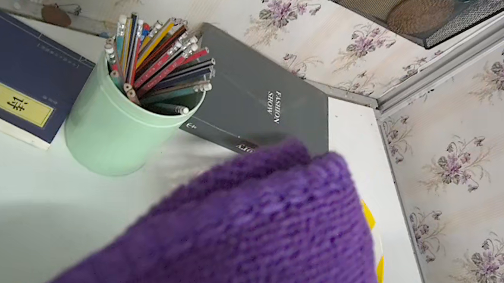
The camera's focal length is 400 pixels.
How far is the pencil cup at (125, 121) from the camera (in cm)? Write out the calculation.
True size ≈ 10.2 cm
Edge pixels: (78, 98), (165, 140)
Apparent size = √((165 − 78)² + (140 − 98)²) = 97 px
Distance from the camera = focal length × true size ÷ apparent size = 400 × 10.2 ÷ 97 = 42.1 cm
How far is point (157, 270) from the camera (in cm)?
6.4
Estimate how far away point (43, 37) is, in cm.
49.8
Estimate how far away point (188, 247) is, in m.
0.064
